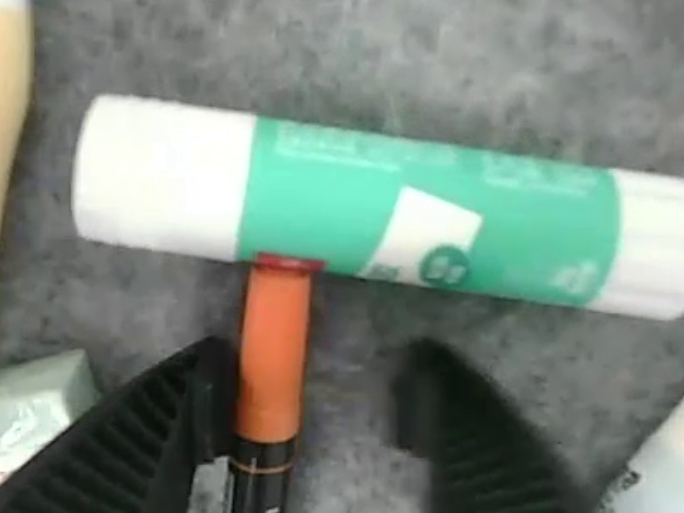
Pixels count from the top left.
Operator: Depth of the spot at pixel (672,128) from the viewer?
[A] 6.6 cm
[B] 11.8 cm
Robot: [B]
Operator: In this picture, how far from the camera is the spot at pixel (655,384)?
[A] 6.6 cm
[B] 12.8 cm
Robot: [B]
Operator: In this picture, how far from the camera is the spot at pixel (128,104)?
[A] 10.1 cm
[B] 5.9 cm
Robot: [A]
